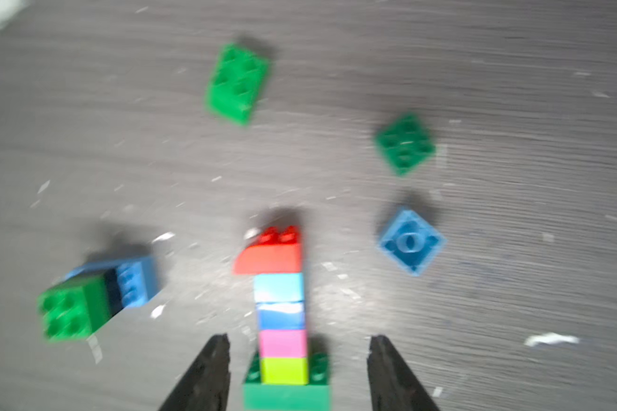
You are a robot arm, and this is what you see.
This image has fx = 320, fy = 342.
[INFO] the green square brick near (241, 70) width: 1.3 inches.
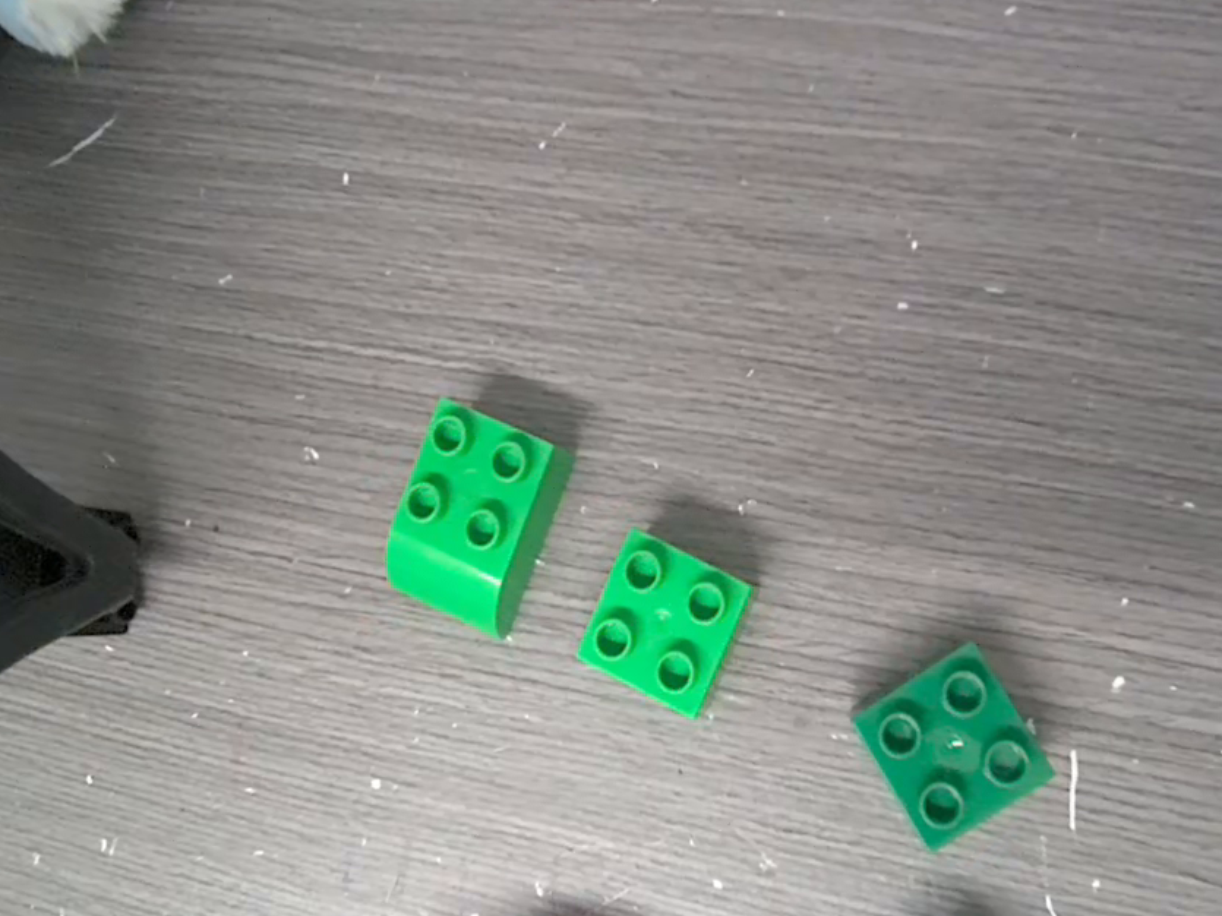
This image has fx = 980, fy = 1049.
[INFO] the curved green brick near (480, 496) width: 1.4 inches.
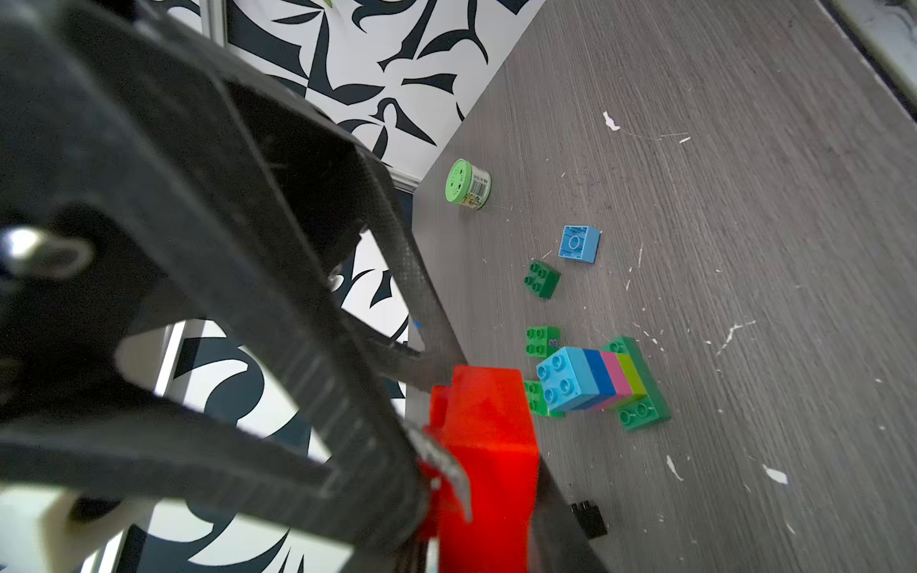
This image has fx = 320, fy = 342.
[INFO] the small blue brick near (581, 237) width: 1.5 inches.
